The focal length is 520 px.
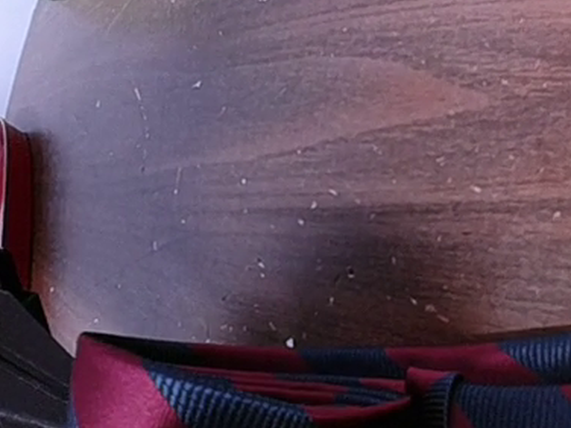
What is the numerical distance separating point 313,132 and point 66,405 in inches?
4.08

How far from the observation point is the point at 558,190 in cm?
9.6

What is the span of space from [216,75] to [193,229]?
0.062 meters

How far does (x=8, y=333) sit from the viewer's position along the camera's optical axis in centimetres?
13.1

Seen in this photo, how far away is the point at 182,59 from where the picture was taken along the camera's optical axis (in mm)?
225

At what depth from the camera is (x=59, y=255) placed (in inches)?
12.47

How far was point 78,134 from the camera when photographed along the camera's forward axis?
0.322m

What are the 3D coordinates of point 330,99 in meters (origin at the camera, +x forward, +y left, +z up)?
(0.150, -0.013, 0.034)

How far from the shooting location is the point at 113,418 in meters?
0.084

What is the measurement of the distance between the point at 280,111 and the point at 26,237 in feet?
0.965

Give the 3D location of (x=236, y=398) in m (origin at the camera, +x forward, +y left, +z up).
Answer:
(0.085, 0.009, -0.031)

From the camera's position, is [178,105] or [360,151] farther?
[178,105]

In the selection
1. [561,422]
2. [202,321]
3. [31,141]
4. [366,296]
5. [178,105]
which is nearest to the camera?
[561,422]

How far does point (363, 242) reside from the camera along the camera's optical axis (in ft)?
0.437

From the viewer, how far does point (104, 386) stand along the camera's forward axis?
3.46 inches

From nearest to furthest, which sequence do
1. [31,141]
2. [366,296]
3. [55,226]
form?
1. [366,296]
2. [55,226]
3. [31,141]

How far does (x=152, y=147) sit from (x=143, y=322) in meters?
0.078

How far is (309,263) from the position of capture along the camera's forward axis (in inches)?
5.79

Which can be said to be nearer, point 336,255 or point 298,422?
point 298,422

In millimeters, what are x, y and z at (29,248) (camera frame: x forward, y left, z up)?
(373, 202, -28)

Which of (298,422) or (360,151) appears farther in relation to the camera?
(360,151)

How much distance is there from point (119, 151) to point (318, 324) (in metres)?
0.168
